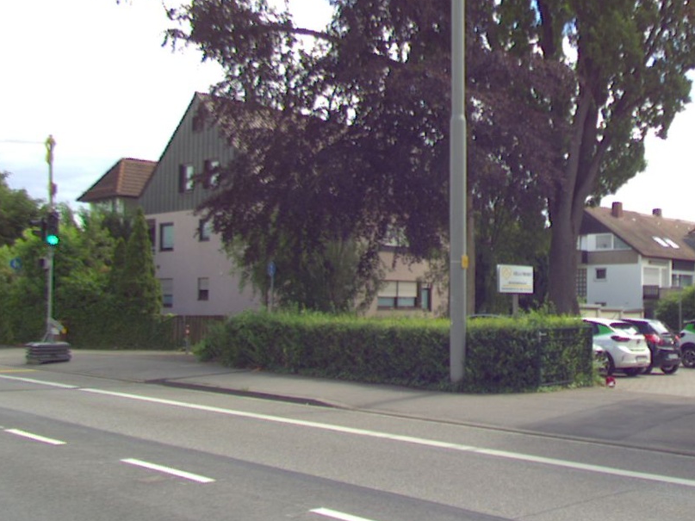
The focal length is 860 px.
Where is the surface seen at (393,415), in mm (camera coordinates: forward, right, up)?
(13261, 716, -2319)

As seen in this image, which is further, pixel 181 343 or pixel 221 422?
pixel 181 343

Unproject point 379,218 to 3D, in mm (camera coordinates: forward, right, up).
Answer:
(26799, 1035, 1268)

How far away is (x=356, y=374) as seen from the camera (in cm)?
1681

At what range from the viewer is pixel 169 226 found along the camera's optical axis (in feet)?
149

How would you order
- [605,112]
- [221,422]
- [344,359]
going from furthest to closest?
[605,112]
[344,359]
[221,422]

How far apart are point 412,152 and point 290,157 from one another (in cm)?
342

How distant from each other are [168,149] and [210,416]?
33.6 m

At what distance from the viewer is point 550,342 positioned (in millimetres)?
14789

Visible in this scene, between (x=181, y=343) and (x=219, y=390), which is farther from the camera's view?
(x=181, y=343)

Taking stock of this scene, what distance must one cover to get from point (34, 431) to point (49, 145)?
590 inches

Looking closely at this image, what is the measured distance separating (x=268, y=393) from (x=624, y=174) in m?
19.0

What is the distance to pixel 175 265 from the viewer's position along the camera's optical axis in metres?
44.8

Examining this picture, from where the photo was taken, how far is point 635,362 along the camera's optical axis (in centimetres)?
2018

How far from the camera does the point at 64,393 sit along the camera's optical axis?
17962 mm

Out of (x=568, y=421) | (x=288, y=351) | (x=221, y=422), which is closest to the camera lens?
(x=568, y=421)

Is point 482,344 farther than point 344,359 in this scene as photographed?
No

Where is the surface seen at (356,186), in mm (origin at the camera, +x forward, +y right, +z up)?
(23422, 306, 1936)

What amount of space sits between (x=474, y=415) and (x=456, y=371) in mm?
1856

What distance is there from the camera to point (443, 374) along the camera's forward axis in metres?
14.9

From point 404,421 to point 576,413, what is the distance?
101 inches

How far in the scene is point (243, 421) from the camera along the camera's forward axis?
42.0ft

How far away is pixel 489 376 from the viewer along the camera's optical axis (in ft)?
48.5
